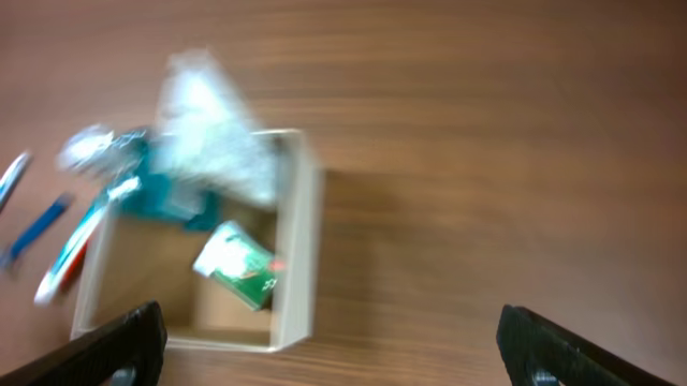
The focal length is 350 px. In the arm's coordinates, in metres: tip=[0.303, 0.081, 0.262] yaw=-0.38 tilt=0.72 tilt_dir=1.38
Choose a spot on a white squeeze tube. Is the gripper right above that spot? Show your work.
White squeeze tube: pixel (213, 154)
Where the gripper would land: (384, 297)
Error right in the image: about -0.103 m
Error up in the image: about 0.093 m
Image right, in the arm's axes = (cos(yaw), sin(yaw)) = (cos(-0.38), sin(-0.38)) = (0.929, -0.371)
Image up, in the arm's axes = (-sin(yaw), cos(yaw)) = (0.371, 0.929)
Move = error right * image right + error up * image up = -0.103 * (0.929, -0.371) + 0.093 * (0.371, 0.929) = (-0.061, 0.125) m
New position = tip + move = (0.303, 0.081) + (-0.061, 0.125) = (0.242, 0.206) m
Distance to move = sqrt((-0.061)^2 + 0.125^2) = 0.139 m
Lined up (within 0.02 m)? 0.139 >= 0.02, so no
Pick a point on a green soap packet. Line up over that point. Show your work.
Green soap packet: pixel (232, 262)
Where the gripper would land: (384, 297)
Error right in the image: about -0.156 m
Error up in the image: about 0.035 m
Image right, in the arm's axes = (cos(yaw), sin(yaw)) = (cos(-0.38), sin(-0.38)) = (0.929, -0.371)
Image up, in the arm's axes = (-sin(yaw), cos(yaw)) = (0.371, 0.929)
Move = error right * image right + error up * image up = -0.156 * (0.929, -0.371) + 0.035 * (0.371, 0.929) = (-0.132, 0.090) m
New position = tip + move = (0.303, 0.081) + (-0.132, 0.090) = (0.171, 0.171) m
Distance to move = sqrt((-0.132)^2 + 0.090^2) = 0.160 m
Lined up already (within 0.02 m)? 0.160 >= 0.02, so no
